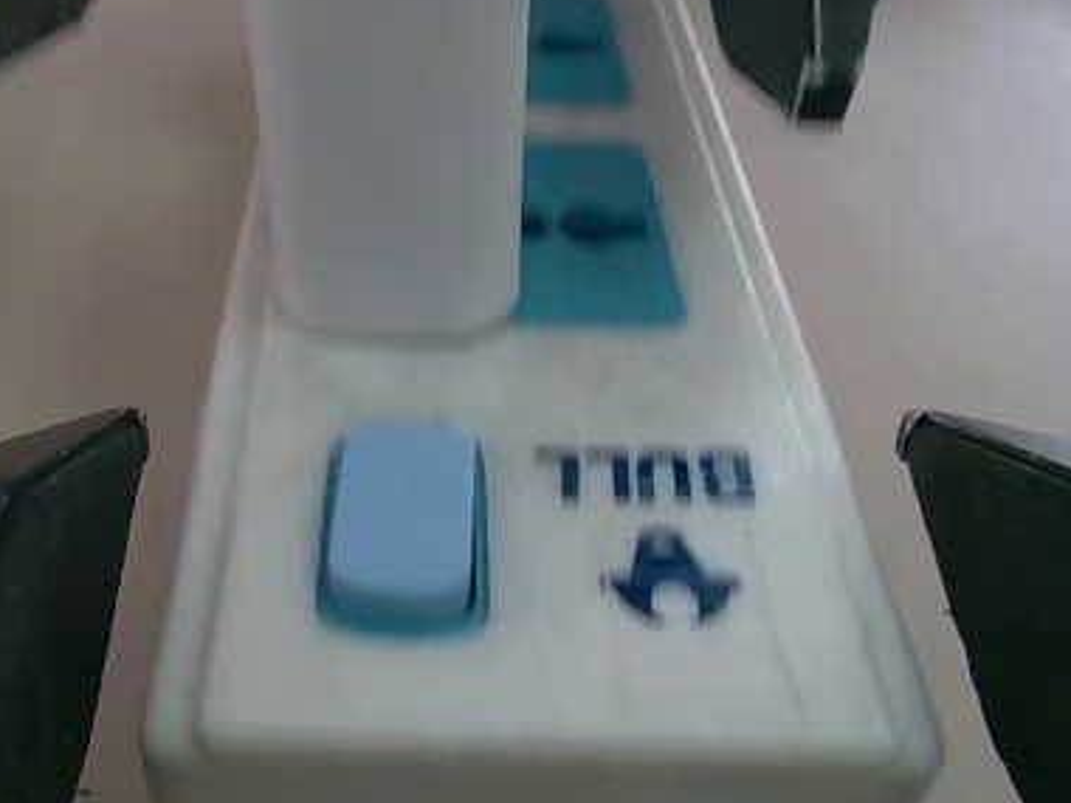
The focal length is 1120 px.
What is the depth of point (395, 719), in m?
0.074
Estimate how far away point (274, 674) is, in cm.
7.4
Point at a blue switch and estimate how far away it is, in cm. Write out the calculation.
Pixel: (401, 573)
Edge pixels: (322, 528), (483, 528)
Size in the image = 483 − 322 = 161 px
Physical size ≈ 1.2 cm
Distance from the camera = focal length × physical size ÷ size in the image = 1120 × 1.2 ÷ 161 = 8.3 cm
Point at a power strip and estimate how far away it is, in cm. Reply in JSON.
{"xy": [683, 705], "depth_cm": 7.6}
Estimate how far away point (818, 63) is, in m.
0.094
